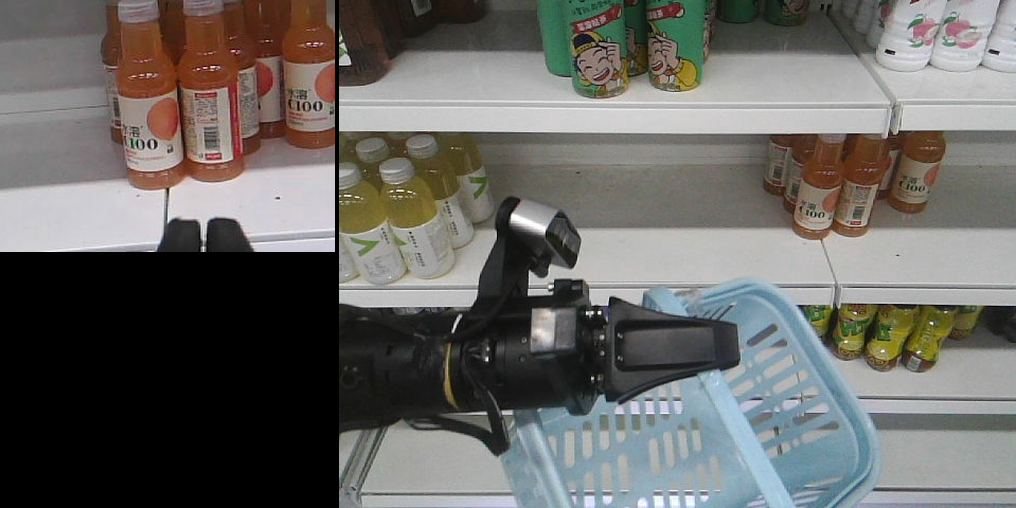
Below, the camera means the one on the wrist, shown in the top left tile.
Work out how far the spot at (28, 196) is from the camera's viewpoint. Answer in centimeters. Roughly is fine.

66 centimeters

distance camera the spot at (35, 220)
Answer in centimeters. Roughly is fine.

61 centimeters

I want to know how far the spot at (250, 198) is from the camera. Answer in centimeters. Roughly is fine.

60 centimeters

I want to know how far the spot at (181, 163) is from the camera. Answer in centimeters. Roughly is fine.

65 centimeters

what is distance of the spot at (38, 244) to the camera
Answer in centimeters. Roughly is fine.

57 centimeters

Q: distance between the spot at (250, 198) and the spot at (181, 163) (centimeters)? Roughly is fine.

9 centimeters

